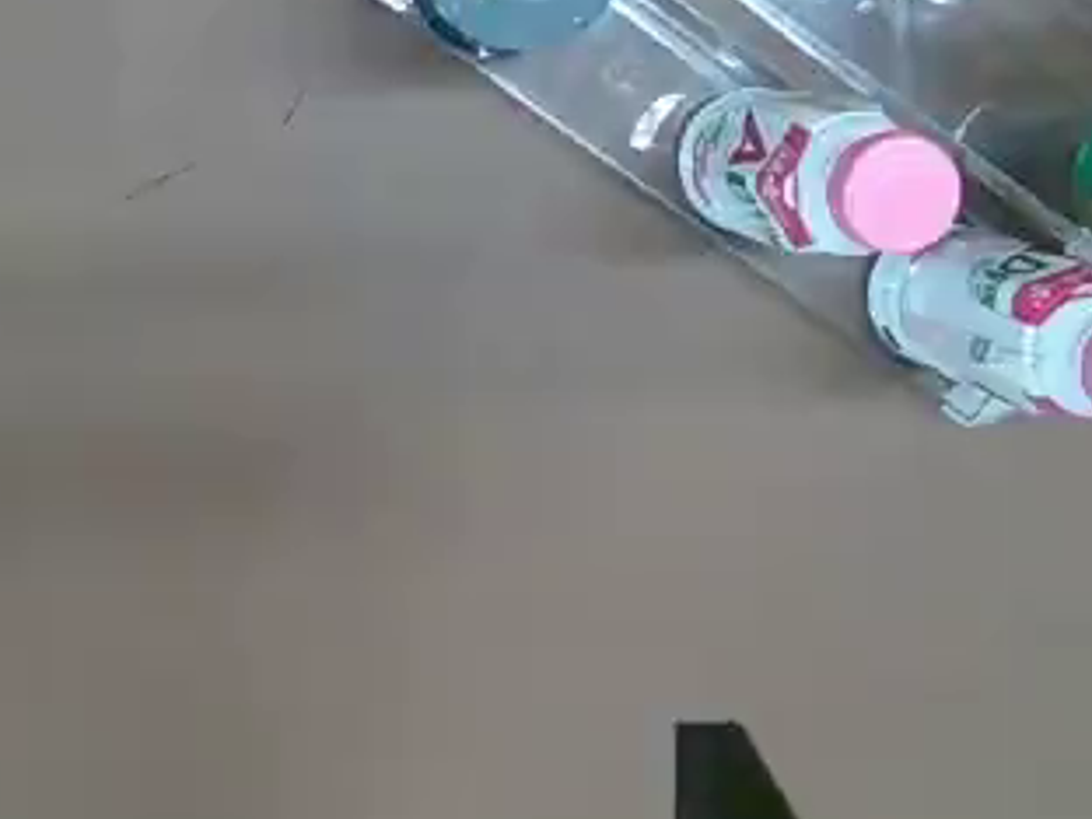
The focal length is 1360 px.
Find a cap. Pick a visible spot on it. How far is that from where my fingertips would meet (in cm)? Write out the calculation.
Where the fingertips would meet: at (294, 736), depth ≈ 15.6 cm
Cap: at (897, 187), depth ≈ 44.0 cm
Forward = object depth − fingertip depth = 44.0 − 15.6 = 28.4 cm
Right of the fingertips ≈ 18.1 cm
Down from the fingertips ≈ -7.9 cm
Total distance = √(forward² + right² + down²) = √(28.4² + 18.1² + (-7.9)²) = 34.6 cm
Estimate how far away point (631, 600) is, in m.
0.670
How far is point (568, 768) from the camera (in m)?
0.681
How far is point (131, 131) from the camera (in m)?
0.642
